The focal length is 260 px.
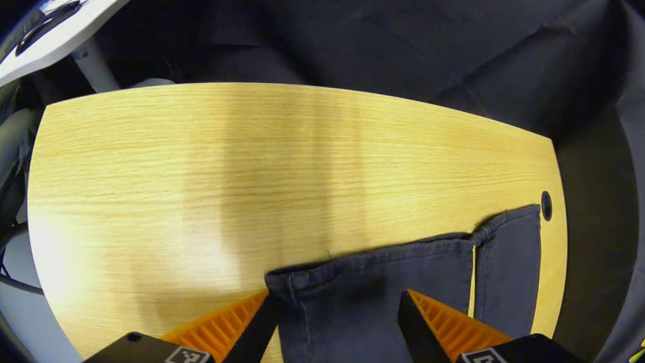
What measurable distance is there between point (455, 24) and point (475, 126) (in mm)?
333

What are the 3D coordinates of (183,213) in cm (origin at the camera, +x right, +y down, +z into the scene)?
(-8.3, 2.0, 13.3)

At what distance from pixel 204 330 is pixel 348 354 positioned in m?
0.12

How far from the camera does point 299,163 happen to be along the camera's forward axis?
0.17 metres

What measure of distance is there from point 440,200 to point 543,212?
26.7 centimetres

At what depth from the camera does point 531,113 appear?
42.1 centimetres

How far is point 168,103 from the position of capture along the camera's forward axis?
0.14 metres

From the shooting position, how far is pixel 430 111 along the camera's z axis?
227mm

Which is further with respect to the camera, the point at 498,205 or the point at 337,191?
the point at 498,205

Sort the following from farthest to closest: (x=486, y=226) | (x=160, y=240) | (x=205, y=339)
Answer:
(x=486, y=226), (x=160, y=240), (x=205, y=339)

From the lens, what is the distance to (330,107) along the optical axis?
185mm

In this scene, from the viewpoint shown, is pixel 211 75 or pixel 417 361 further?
pixel 211 75

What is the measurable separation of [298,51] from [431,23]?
1.217ft

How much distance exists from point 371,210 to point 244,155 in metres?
0.10

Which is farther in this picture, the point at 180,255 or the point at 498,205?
the point at 498,205

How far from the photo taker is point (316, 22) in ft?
1.67

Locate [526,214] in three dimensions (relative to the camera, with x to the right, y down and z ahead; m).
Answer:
(0.268, 0.045, 0.251)

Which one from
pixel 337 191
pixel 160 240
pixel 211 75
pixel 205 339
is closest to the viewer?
pixel 205 339

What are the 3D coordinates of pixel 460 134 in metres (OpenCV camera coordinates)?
(0.146, -0.060, 0.238)

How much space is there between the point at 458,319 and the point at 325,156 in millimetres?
141

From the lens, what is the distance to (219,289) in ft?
0.43

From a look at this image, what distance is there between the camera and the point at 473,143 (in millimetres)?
244

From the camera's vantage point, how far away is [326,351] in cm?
14.3
